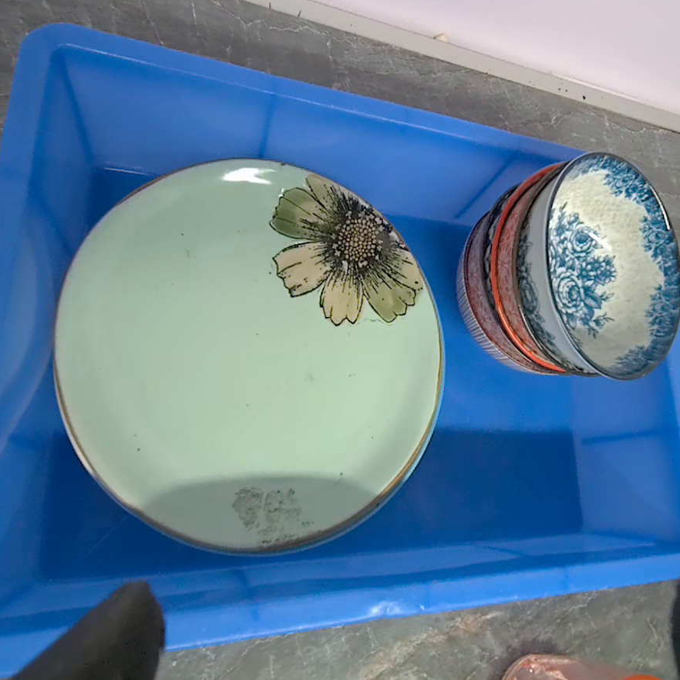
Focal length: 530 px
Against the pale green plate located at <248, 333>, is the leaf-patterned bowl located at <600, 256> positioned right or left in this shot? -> right
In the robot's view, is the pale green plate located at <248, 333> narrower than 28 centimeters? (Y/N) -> Y
